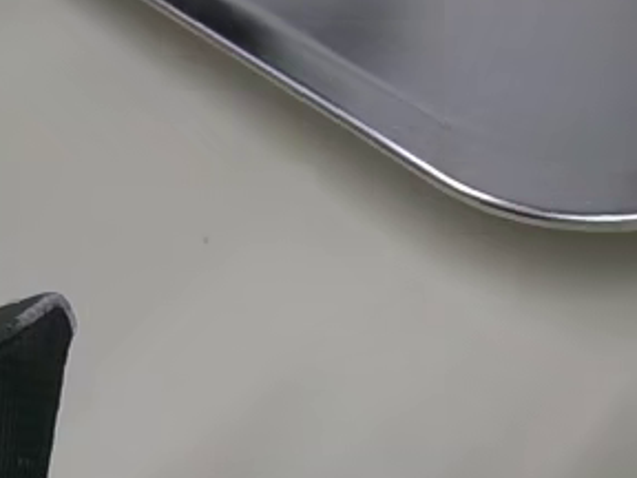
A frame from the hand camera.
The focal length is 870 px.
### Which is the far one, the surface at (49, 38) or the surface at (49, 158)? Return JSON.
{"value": "surface at (49, 38)"}

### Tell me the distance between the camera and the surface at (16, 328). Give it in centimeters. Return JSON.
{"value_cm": 8.6}

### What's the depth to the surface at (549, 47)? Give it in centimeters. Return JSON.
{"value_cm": 21.3}

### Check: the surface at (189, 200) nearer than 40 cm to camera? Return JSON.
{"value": true}

